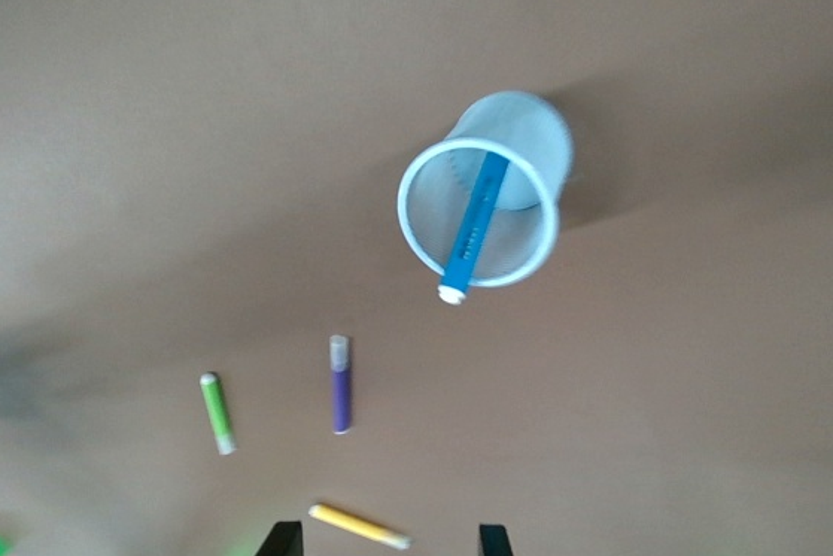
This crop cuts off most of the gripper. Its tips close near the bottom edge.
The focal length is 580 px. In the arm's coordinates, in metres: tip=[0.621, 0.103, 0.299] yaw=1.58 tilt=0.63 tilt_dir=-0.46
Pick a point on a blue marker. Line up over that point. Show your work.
Blue marker: at (455, 282)
Where the gripper would land: (549, 167)
Offset right in the image ≈ -0.034 m
Offset up in the image ≈ -0.031 m
Image right, in the arm's axes = (cos(yaw), sin(yaw)) = (cos(1.58), sin(1.58)) = (-0.009, 1.000)
Image up, in the arm's axes = (-sin(yaw), cos(yaw)) = (-1.000, -0.009)
Move = offset right × image right + offset up × image up = -0.034 × (-0.009, 1.000) + (-0.031) × (-1.000, -0.009) = (0.031, -0.034) m
New position = tip + move = (0.621, 0.103) + (0.031, -0.034) = (0.652, 0.069) m
Distance to move = √(0.031² + (-0.034)²) = 0.046 m
Lined up before moving (within 0.02 m)? 0.046 ≥ 0.02, so no
